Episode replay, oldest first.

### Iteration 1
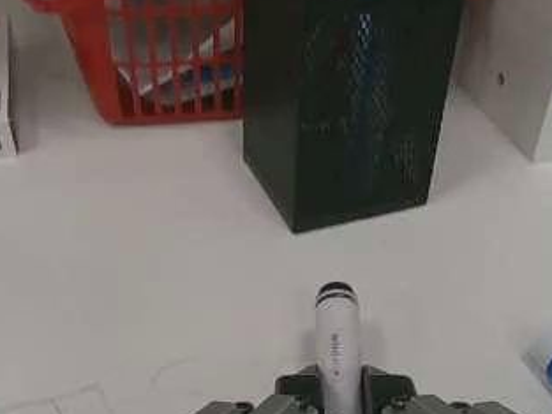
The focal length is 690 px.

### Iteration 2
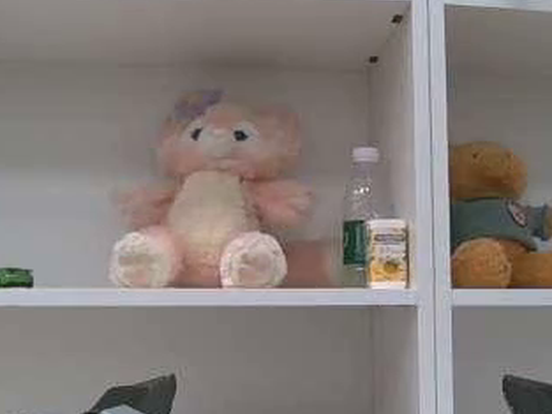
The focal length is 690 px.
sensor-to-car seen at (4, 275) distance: 756 mm
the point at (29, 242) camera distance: 952 mm
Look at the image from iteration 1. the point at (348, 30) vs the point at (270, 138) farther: the point at (270, 138)
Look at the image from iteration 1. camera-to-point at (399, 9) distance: 269 mm
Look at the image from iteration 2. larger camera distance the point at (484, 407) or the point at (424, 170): the point at (484, 407)
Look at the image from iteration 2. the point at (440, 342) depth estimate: 737 mm
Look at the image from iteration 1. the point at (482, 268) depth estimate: 298 mm
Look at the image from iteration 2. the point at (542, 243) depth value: 995 mm
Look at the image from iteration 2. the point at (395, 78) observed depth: 863 mm
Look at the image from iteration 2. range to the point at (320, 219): 983 mm
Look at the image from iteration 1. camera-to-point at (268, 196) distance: 340 mm
